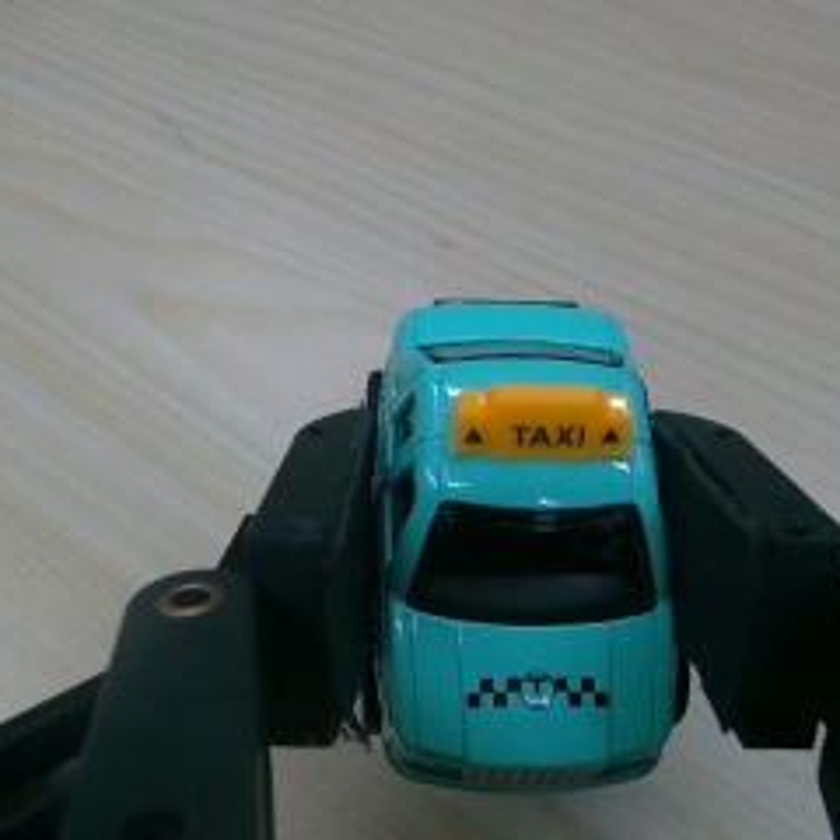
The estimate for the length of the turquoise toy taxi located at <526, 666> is 5 centimetres.
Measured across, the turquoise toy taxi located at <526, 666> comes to 3 centimetres.
